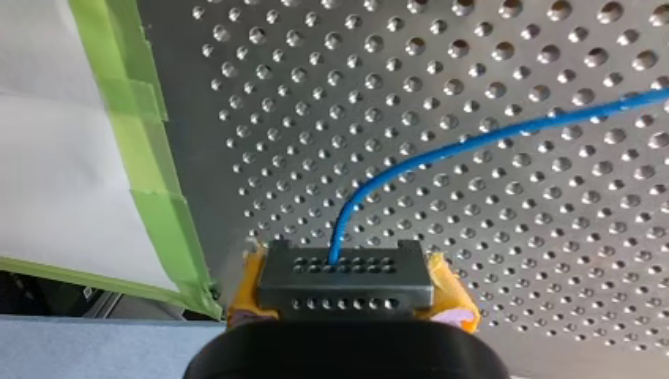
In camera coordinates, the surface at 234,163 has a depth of 12.3 in.
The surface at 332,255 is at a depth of 4.6 in.
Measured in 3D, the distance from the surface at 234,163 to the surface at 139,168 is 3.0 in.
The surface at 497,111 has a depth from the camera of 9.6 in.
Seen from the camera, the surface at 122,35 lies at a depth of 10.5 in.
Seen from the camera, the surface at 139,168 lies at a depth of 13.3 in.
